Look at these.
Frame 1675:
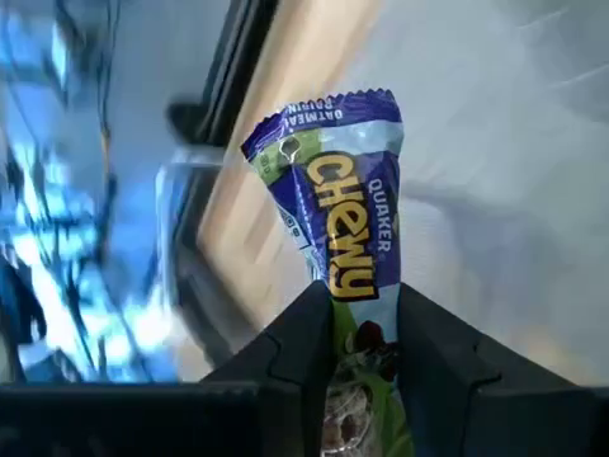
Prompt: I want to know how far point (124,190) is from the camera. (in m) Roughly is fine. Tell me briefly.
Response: Approximately 2.76 metres.

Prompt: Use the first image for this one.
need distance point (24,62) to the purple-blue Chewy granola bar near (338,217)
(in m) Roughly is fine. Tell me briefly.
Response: approx 3.66 metres

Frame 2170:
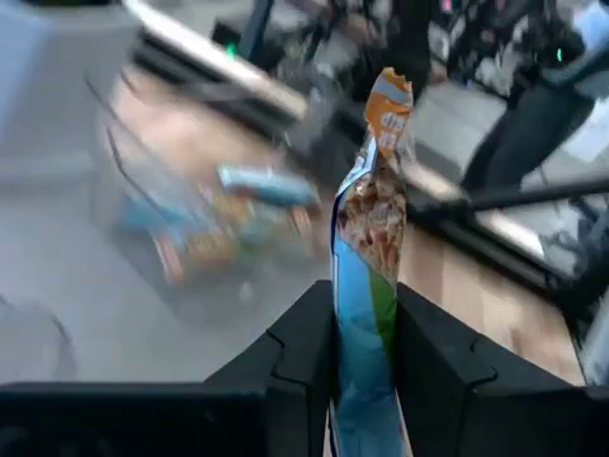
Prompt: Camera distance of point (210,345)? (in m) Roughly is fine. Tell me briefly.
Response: Depth: 0.29 metres.

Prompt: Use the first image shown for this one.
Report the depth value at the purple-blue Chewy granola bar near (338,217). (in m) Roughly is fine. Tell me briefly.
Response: 0.09 metres.

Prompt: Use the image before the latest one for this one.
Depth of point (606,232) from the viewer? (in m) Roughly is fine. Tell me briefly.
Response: I'd estimate 0.19 metres.

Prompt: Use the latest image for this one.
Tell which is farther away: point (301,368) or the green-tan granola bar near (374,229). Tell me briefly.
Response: The green-tan granola bar near (374,229) is further.

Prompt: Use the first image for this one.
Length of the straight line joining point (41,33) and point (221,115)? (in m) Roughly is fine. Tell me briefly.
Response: I'd say 3.26 metres.

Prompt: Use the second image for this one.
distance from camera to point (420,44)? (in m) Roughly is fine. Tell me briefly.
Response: Around 0.41 metres.

